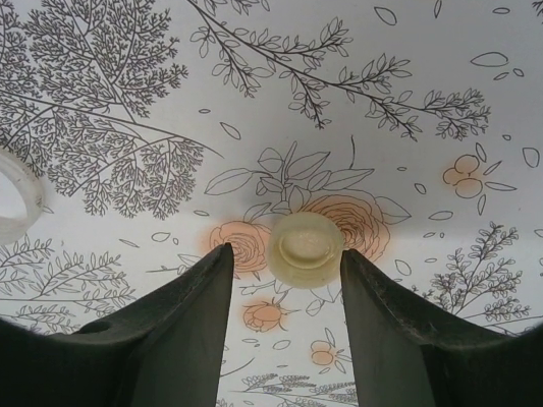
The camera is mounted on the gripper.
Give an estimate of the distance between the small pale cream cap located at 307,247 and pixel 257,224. 2.3 centimetres
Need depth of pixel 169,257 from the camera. 17.5 centimetres
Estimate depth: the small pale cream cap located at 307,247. 15.4 centimetres
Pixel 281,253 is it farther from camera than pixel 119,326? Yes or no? yes
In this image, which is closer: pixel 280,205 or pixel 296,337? pixel 280,205
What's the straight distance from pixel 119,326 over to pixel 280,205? 8.9 centimetres
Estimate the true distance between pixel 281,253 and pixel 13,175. 10.3 centimetres
